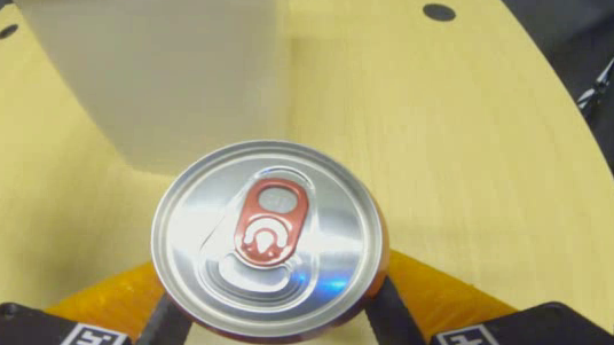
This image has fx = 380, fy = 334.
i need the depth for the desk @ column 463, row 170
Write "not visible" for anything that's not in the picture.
~13.8 inches
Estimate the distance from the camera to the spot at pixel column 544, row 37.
~23.7 inches
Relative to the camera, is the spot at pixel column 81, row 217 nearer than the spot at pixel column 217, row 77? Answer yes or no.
no
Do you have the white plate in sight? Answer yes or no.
no
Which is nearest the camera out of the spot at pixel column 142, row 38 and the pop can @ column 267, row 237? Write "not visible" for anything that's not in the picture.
the pop can @ column 267, row 237
